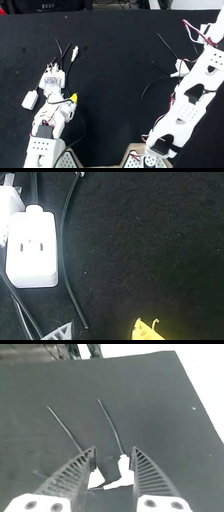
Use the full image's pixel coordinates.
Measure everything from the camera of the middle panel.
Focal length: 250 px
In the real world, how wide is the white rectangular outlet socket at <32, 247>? 0.031 metres
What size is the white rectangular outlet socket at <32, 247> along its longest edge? 0.058 metres
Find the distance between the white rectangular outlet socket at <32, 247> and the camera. 0.160 metres
